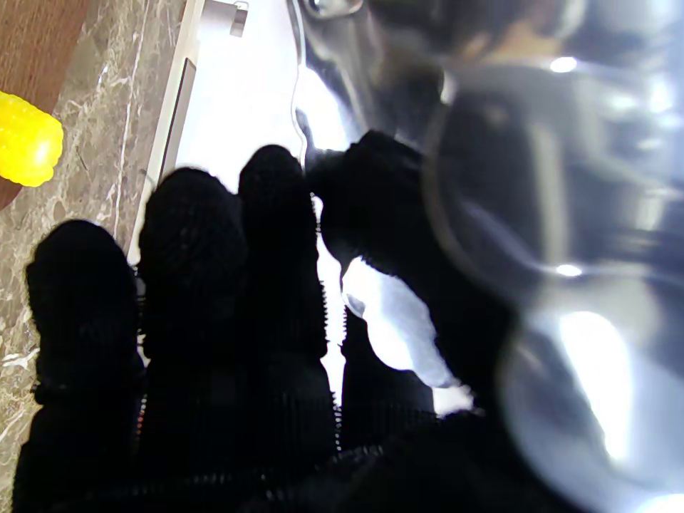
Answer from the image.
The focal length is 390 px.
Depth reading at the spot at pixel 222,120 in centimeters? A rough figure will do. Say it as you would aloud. fifty-eight centimetres
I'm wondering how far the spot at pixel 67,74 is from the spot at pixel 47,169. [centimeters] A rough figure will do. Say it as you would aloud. twelve centimetres
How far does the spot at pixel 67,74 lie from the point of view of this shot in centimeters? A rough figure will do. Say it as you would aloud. twenty-eight centimetres
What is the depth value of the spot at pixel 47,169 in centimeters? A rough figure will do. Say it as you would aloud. twenty-two centimetres
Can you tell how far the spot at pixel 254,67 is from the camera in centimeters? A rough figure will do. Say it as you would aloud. fifty-nine centimetres
